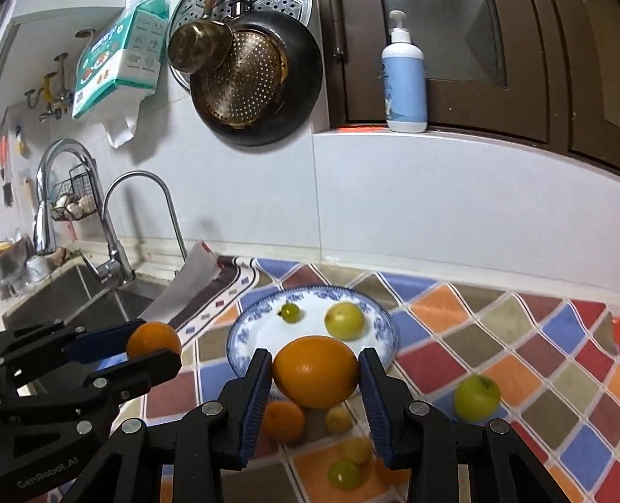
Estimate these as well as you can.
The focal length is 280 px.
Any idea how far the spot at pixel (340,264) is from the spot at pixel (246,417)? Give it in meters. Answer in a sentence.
That's roughly 0.378 metres.

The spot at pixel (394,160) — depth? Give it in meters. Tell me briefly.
0.355 metres.

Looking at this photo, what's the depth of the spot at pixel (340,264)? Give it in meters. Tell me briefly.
Looks like 0.441 metres.

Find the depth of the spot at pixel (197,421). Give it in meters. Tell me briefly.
Somewhere near 0.063 metres.

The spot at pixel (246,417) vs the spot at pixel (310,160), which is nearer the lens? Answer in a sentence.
It's the spot at pixel (246,417).

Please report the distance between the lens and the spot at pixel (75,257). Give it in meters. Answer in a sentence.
The camera is 0.785 metres from the spot at pixel (75,257).

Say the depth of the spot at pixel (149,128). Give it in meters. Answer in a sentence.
Its depth is about 0.480 metres.

